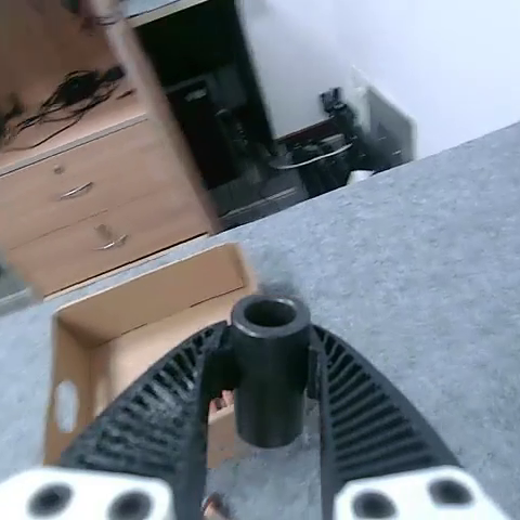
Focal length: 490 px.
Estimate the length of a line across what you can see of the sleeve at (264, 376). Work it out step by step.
Real span ≈ 4.2 cm
Edge pixels: (258, 446), (271, 296)
Span in the image = √((271 − 258)² + (446 − 296)²) = 151 px
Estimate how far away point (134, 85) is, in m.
1.081
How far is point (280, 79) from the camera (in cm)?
144.1
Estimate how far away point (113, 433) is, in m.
0.089
